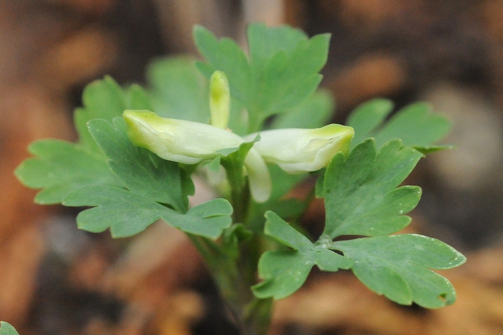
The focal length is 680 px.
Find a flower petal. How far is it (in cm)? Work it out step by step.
Position in the image: (303, 146)
Edge pixels: (257, 151), (350, 140)
Size in the image = sqrt((350 - 257)^2 + (151 - 140)^2) = 94 px
Physical size: about 1.5 cm
Distance = focal length * physical size / size in the image = 680 * 1.5 / 94 = 10.9 cm
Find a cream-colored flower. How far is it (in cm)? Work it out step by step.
Position in the image: (194, 144)
Edge pixels: (122, 115), (270, 177)
Size in the image = sqrt((270 - 122)^2 + (177 - 115)^2) = 160 px
Physical size: about 2.6 cm
Distance = focal length * physical size / size in the image = 680 * 2.6 / 160 = 11.1 cm
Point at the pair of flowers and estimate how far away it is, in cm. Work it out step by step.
Position in the image: (220, 138)
Edge pixels: (128, 133), (346, 150)
Size in the image = sqrt((346 - 128)^2 + (150 - 133)^2) = 219 px
Physical size: about 3.5 cm
Distance = focal length * physical size / size in the image = 680 * 3.5 / 219 = 10.9 cm
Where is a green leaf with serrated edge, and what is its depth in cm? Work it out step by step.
Position in the image: (143, 213)
Edge pixels: (62, 202), (230, 221)
Size in the image = sqrt((230 - 62)^2 + (221 - 202)^2) = 169 px
Physical size: about 2.6 cm
Distance = focal length * physical size / size in the image = 680 * 2.6 / 169 = 10.5 cm
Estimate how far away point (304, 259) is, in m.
0.102
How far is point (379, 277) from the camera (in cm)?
10.0
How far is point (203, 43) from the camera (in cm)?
12.8
